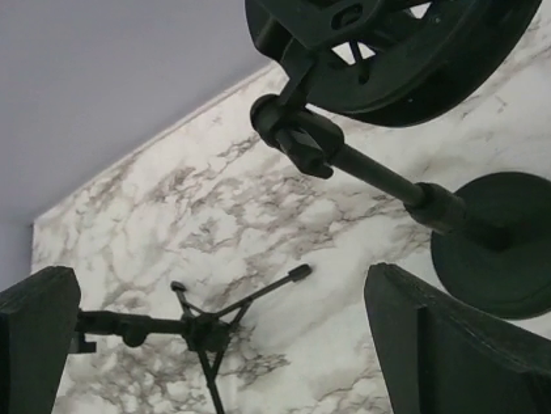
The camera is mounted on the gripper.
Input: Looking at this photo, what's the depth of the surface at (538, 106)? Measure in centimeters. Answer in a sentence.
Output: From where the picture was taken, the surface at (538, 106) is about 40.3 cm away.
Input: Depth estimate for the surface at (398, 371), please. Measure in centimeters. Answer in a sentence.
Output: Seen from the camera, the surface at (398, 371) lies at a depth of 12.5 cm.
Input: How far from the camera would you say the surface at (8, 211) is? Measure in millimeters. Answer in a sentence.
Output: From the lens, the surface at (8, 211) is about 898 mm away.
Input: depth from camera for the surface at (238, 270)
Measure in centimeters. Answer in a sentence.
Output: The surface at (238, 270) is at a depth of 56.4 cm.
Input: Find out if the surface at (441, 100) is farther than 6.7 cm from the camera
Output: Yes.
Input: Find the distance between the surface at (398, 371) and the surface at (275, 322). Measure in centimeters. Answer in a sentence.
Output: The surface at (398, 371) and the surface at (275, 322) sit about 40.0 cm from each other.
